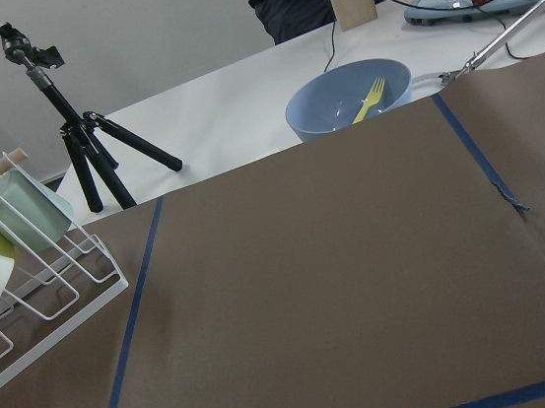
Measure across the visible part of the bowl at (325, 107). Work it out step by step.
Actual span ≈ 19.3 cm
Opposite edges: (285, 118), (409, 71)
Apparent span = √((409 − 285)² + (118 − 71)²) = 133 px
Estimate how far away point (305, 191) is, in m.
0.538
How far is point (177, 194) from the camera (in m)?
0.629
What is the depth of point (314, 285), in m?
0.432
